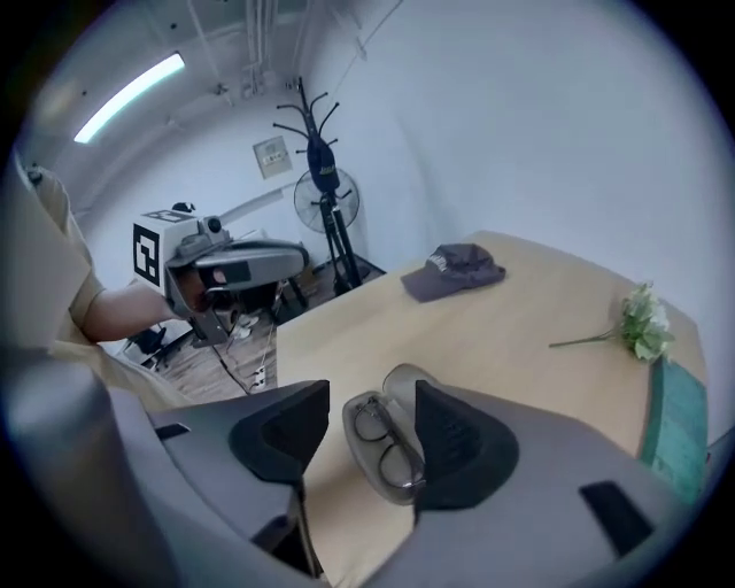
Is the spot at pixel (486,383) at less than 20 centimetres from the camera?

No.

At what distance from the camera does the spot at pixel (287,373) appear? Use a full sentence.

Looking through the camera, the spot at pixel (287,373) is about 36 centimetres away.

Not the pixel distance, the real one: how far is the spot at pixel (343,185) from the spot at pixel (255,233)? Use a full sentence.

A straight line from the spot at pixel (343,185) to the spot at pixel (255,233) would be 105 centimetres long.

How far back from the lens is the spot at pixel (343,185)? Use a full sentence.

The spot at pixel (343,185) appears at a camera distance of 172 centimetres.

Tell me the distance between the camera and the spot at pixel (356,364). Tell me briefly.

The depth of the spot at pixel (356,364) is 35 centimetres.

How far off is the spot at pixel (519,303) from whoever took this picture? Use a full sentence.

Measured from the camera, the spot at pixel (519,303) is 37 centimetres away.

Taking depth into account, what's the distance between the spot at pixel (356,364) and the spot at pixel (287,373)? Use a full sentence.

Between the spot at pixel (356,364) and the spot at pixel (287,373), the distance is 17 centimetres.

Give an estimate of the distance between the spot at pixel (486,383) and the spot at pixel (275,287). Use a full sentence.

The estimated distance from the spot at pixel (275,287) to the spot at pixel (486,383) is 35 centimetres.

